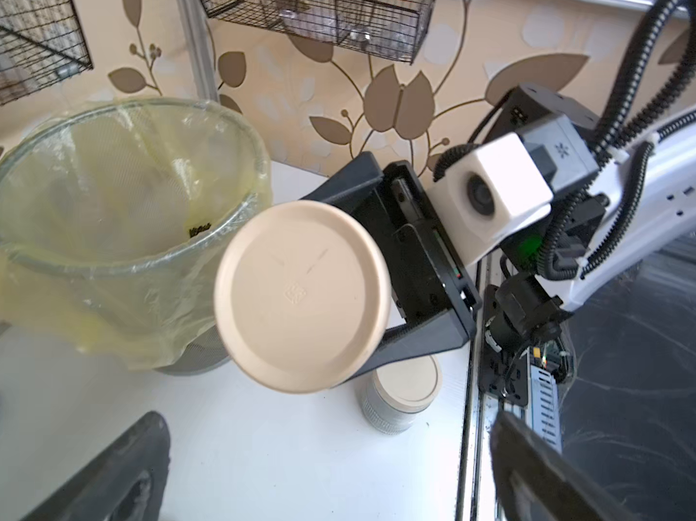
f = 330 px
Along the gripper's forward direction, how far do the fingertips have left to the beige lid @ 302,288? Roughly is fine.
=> 6 cm
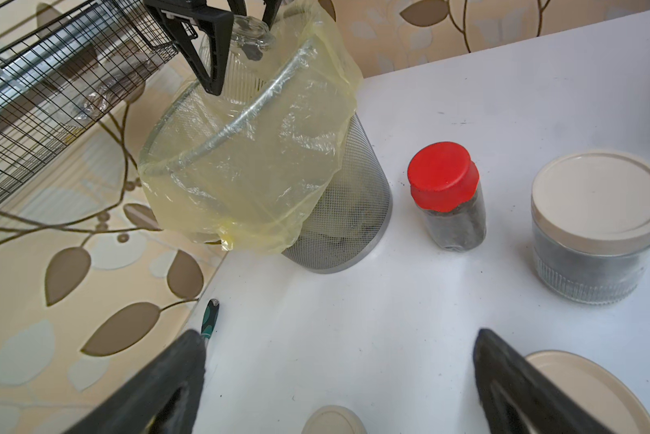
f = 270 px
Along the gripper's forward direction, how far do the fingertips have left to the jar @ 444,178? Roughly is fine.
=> 18 cm
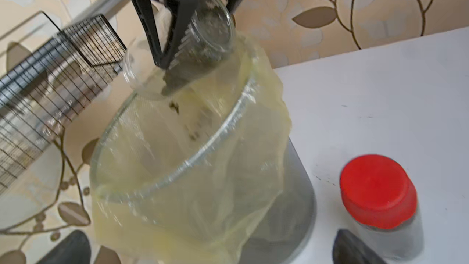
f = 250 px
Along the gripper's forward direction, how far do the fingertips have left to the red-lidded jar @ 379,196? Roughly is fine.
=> 12 cm
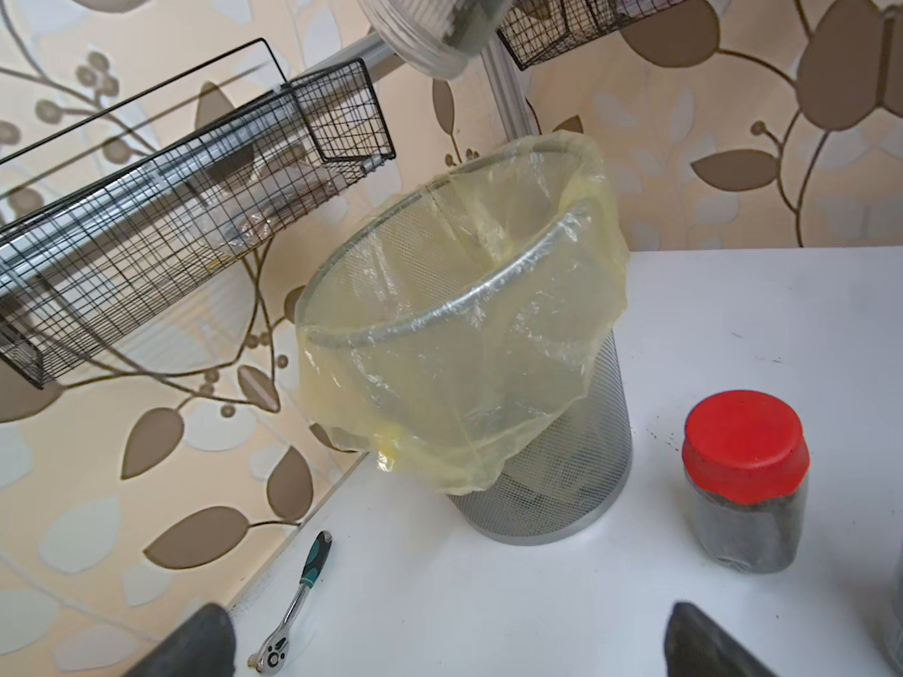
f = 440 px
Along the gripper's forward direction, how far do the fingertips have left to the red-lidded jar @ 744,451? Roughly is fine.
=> 16 cm
